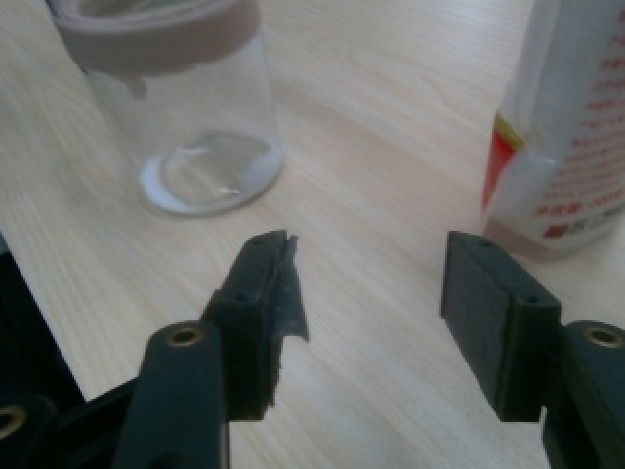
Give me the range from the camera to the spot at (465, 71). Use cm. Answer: About 29.6 centimeters
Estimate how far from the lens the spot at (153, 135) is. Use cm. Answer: About 18.9 centimeters
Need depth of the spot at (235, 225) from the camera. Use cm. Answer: About 21.4 centimeters
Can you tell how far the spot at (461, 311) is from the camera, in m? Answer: About 0.090 meters
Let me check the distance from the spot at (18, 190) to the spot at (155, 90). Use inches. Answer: About 5.3 inches
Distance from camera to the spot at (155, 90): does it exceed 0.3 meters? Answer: No
